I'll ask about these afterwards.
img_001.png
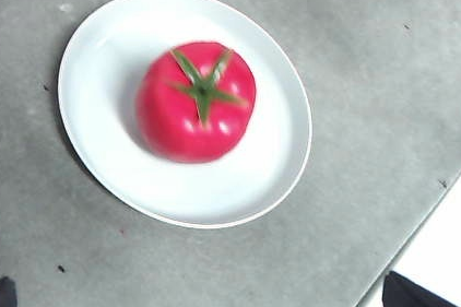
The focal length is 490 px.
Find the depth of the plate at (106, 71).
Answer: 35.4 centimeters
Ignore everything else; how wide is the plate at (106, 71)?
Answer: 19.0 centimeters
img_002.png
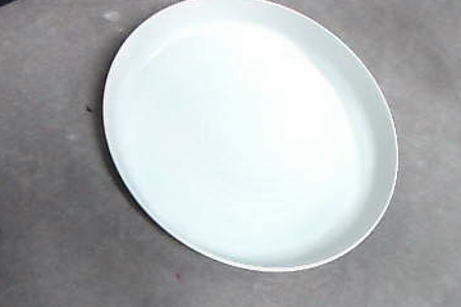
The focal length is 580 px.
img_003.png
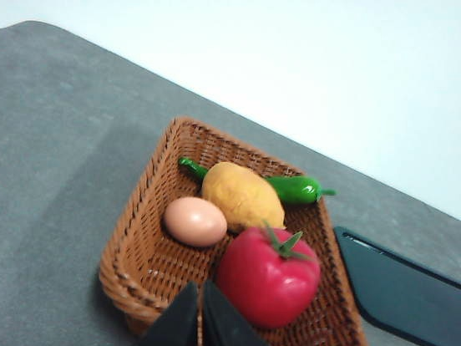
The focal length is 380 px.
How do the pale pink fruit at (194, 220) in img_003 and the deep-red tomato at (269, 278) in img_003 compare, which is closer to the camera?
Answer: The deep-red tomato
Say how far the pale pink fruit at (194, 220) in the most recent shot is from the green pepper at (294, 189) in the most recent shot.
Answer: 14.6 centimeters
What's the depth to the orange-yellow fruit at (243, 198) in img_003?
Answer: 36.4 centimeters
